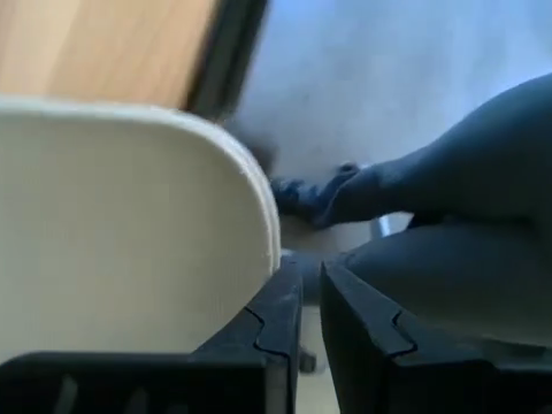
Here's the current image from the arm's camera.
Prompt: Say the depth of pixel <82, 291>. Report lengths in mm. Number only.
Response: 150

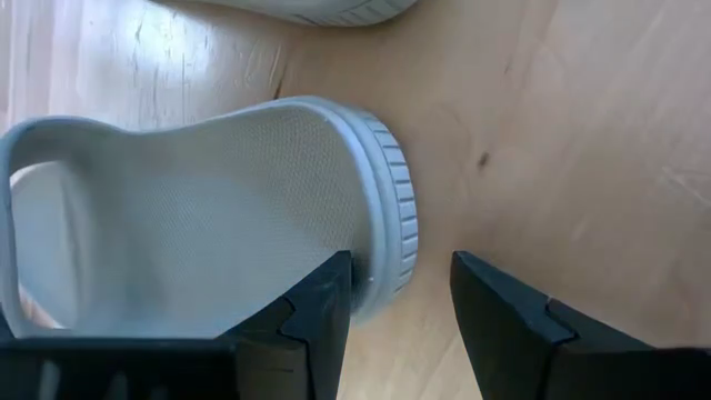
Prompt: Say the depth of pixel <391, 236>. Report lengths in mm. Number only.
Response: 105

